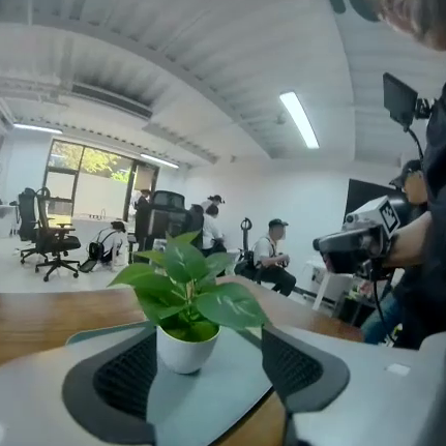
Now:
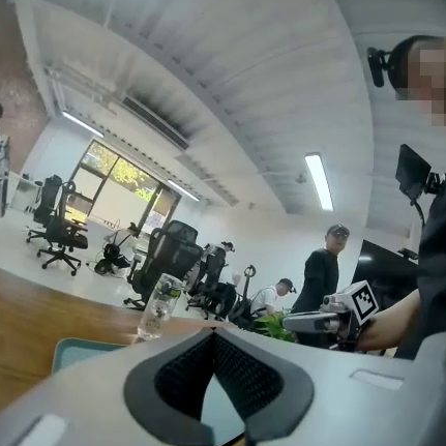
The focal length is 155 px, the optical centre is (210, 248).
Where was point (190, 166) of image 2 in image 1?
[160, 133]
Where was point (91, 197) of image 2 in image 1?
[69, 196]
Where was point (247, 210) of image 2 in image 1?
[230, 164]
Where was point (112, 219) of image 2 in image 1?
[96, 212]
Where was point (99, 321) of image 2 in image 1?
[106, 307]
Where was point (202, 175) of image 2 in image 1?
[175, 139]
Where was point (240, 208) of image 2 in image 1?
[222, 164]
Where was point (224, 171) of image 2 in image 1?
[196, 129]
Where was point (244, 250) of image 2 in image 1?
[236, 205]
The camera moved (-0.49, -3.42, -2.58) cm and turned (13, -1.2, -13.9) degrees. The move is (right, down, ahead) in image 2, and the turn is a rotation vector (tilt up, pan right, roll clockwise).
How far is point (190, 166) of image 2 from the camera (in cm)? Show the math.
Same point in image 1: (160, 133)
Lens distortion: too large to triangulate
Depth ≈ 354.3 cm
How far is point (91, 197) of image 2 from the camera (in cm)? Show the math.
Same point in image 1: (69, 196)
Lens distortion: too large to triangulate
Depth ≈ 378.4 cm
